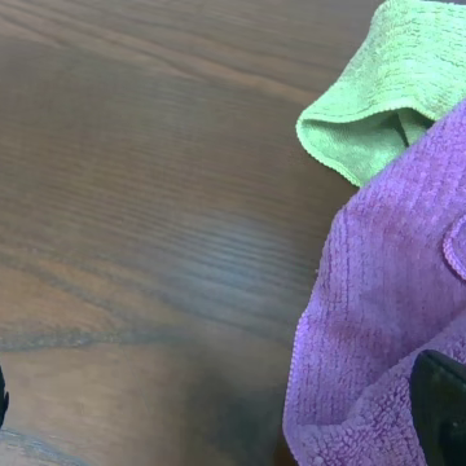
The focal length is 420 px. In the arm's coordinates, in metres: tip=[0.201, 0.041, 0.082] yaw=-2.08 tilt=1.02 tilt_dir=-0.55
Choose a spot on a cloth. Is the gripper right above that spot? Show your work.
Cloth: at (442, 49)
Spot straight below the gripper: (186, 442)
Gap right in the picture ≈ 0.127 m
Gap up in the picture ≈ 0.177 m
Picture right, in the arm's axes = (cos(yaw), sin(yaw)) = (cos(-2.08), sin(-2.08)) = (-0.487, -0.873)
Picture up, in the arm's axes = (-sin(yaw), cos(yaw)) = (0.873, -0.487)
Move = gap right × picture right + gap up × picture up = 0.127 × (-0.487, -0.873) + 0.177 × (0.873, -0.487) = (0.093, -0.197) m
New position = tip + move = (0.201, 0.041) + (0.093, -0.197) = (0.294, -0.156) m
Length of the move = √(0.093² + (-0.197)²) = 0.218 m
Lined up (within 0.02 m)? 0.218 ≥ 0.02, so no
